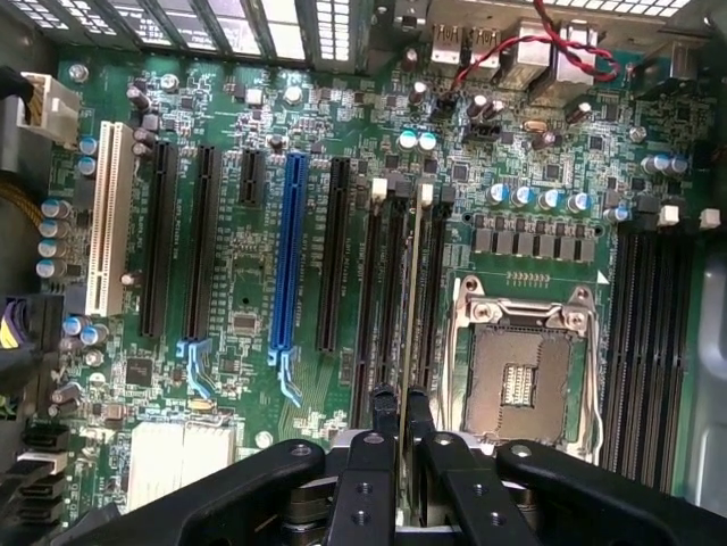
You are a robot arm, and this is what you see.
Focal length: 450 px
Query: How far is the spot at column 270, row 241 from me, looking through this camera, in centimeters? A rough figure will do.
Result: 21 centimeters.
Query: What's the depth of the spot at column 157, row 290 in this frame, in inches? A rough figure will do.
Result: 8 inches.
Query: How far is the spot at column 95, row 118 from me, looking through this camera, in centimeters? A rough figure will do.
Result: 21 centimeters.
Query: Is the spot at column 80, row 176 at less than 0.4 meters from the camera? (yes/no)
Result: Yes.
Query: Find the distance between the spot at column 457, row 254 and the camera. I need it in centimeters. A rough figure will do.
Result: 22 centimeters.
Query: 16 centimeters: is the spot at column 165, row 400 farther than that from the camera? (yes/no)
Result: Yes.
